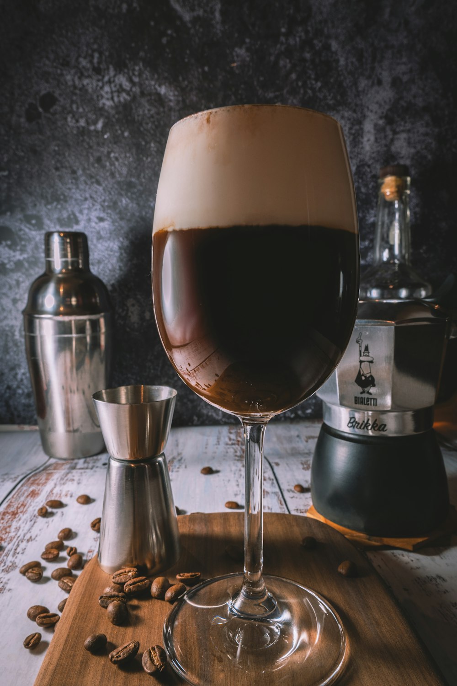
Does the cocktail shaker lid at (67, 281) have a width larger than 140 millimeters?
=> nope
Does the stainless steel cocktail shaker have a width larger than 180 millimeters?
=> nope
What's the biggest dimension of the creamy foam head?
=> 82 millimeters
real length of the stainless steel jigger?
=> 106 millimeters
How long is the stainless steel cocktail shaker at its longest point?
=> 199 millimeters
